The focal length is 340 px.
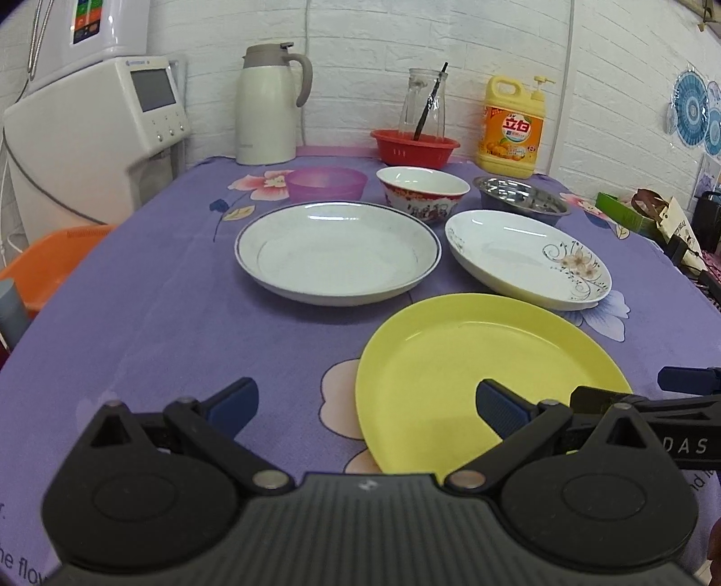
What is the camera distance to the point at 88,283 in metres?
0.243

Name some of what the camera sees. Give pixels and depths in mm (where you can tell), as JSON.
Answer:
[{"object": "flower-patterned white plate", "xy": [523, 262], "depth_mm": 330}, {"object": "yellow detergent bottle", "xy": [514, 129], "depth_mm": 620}, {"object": "water dispenser", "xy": [90, 135]}, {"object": "red basket", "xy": [415, 147], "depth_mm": 564}, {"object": "red-patterned bowl", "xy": [424, 187]}, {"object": "white thermos", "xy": [268, 104], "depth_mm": 536}]

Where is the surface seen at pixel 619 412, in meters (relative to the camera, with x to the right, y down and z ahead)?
(0.073, 0.033, 0.075)

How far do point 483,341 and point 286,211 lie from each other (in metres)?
0.223

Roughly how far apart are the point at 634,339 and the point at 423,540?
306mm

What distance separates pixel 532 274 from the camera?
1.025ft

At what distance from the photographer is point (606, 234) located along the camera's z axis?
0.455 meters

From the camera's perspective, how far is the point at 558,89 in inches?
25.85

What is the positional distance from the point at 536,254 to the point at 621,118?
0.832 meters

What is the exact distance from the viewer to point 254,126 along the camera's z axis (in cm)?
55.6

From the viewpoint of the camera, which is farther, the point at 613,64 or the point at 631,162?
the point at 631,162

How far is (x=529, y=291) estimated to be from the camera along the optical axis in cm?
23.3

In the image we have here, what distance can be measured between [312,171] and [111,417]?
0.394 meters

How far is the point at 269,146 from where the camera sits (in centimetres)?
58.4

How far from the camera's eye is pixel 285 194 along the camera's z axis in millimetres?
444

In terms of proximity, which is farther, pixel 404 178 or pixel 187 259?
pixel 404 178

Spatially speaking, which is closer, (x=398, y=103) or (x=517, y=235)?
(x=517, y=235)

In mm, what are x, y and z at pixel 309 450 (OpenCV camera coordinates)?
(-31, 75, 154)
